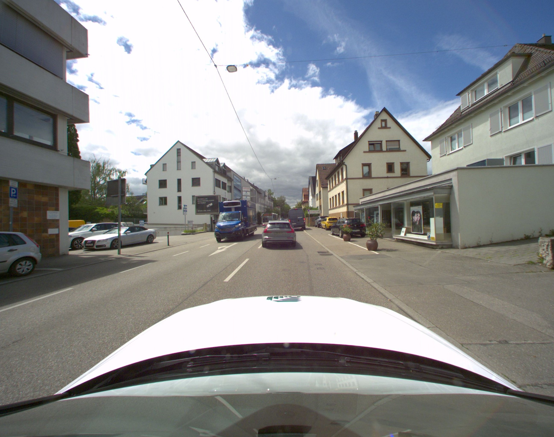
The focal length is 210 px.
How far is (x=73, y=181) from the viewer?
34.6 ft

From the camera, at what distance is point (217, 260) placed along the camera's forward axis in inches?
314

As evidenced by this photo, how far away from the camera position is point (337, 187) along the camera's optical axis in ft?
90.5

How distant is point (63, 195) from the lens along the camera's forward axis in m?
10.6

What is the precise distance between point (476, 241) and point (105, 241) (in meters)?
18.4

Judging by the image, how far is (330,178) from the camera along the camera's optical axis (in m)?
31.4

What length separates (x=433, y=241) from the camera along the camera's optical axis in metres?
8.42

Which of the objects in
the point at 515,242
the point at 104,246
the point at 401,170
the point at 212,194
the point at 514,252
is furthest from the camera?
the point at 212,194

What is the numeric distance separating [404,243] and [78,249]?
19.3 m

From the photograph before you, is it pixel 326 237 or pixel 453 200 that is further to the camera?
pixel 326 237

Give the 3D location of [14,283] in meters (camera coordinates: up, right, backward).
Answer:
(-1.83, -7.39, -5.75)

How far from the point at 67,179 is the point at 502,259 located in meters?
17.8

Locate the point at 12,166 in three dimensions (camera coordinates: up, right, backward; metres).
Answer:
(2.02, -10.80, -8.33)

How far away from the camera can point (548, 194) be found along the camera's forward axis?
7872mm

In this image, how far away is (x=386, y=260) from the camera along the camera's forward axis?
6955mm

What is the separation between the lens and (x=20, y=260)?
6.38 meters

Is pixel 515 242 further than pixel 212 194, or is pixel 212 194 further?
pixel 212 194

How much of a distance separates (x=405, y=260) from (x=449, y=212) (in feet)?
11.2

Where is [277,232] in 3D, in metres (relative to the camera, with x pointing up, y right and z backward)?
(-0.74, -0.19, -10.50)

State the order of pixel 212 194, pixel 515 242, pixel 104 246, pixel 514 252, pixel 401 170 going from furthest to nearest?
pixel 212 194 → pixel 401 170 → pixel 104 246 → pixel 515 242 → pixel 514 252

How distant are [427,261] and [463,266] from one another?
3.07ft

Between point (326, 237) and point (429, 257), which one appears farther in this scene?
point (326, 237)

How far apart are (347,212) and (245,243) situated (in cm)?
1439
